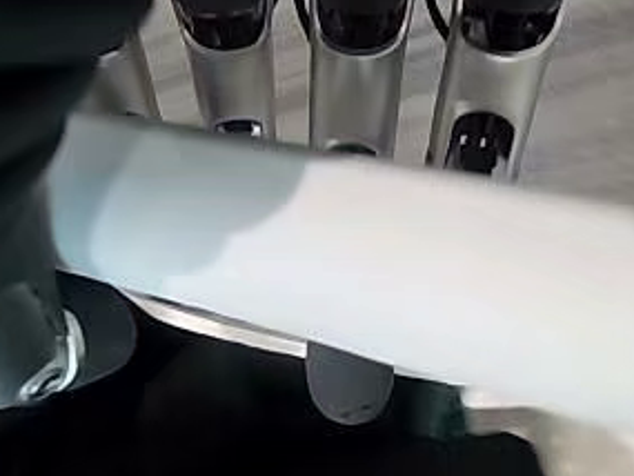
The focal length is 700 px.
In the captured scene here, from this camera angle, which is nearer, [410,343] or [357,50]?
[410,343]

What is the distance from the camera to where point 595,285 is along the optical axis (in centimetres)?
8.2

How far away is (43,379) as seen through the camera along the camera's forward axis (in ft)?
0.288

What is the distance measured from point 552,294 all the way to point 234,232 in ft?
0.130

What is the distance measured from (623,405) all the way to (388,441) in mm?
58

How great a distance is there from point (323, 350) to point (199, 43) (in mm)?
52

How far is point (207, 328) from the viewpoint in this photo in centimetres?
12.9

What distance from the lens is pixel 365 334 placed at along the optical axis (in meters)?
0.089

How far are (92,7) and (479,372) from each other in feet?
0.200

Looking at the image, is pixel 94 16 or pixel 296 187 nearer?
pixel 94 16

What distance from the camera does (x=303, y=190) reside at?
0.303 feet

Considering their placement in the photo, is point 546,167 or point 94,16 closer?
point 94,16

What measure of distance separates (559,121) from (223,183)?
608 mm

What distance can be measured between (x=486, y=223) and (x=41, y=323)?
0.183ft

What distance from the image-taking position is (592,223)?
8.5cm

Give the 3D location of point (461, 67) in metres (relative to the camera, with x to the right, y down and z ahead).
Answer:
(0.023, -0.027, 0.122)

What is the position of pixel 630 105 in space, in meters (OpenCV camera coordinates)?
(0.261, -0.107, 0.623)

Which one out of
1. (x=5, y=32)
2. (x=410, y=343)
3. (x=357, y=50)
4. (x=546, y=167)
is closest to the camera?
(x=5, y=32)

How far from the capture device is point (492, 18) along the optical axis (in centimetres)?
11.0

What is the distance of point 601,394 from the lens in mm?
87

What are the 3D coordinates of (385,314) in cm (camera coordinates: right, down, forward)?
(0.9, 1.0, 8.7)

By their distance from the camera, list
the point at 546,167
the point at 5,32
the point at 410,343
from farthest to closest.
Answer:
1. the point at 546,167
2. the point at 410,343
3. the point at 5,32

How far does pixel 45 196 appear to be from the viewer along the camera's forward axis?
83mm
